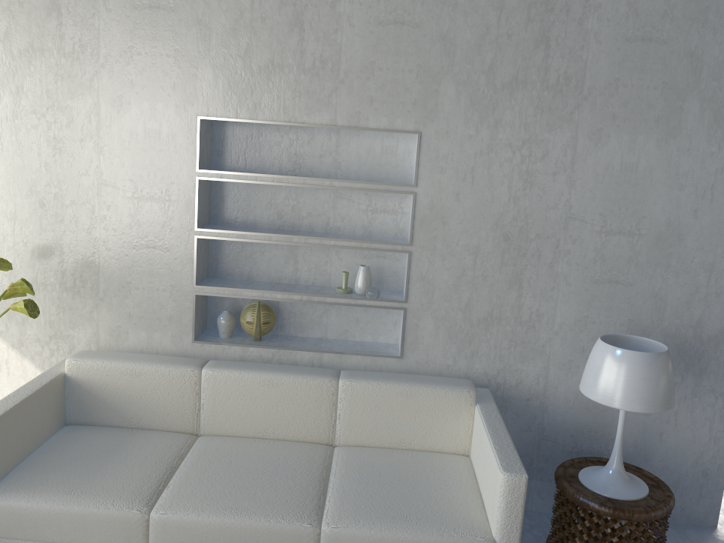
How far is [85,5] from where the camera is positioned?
2.72m

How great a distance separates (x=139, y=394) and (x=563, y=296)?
1833 mm

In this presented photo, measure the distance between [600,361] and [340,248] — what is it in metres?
1.24

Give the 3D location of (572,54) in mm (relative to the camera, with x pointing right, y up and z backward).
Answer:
(855, 881, -2688)

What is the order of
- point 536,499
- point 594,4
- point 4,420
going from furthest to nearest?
point 536,499, point 594,4, point 4,420

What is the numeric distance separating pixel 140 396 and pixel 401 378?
108cm

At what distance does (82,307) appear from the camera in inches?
116

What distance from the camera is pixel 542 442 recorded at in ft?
9.82

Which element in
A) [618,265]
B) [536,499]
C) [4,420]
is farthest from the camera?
[536,499]

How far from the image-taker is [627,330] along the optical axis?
2.89m

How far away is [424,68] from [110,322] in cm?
175

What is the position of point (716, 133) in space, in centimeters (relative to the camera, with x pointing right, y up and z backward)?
(146, 57, -273)

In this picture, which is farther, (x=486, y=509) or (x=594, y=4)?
(x=594, y=4)

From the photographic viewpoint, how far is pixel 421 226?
9.30 ft

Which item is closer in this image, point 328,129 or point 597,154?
point 597,154

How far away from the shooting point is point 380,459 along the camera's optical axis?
2644 mm

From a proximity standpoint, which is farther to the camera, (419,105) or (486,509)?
(419,105)

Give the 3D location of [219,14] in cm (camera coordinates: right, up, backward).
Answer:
(-58, 105, -271)

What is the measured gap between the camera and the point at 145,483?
92.4 inches

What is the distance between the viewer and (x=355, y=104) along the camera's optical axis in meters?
2.75

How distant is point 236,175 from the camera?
9.26 feet

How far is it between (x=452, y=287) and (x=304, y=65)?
112 cm

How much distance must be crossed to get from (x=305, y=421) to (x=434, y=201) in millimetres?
1065
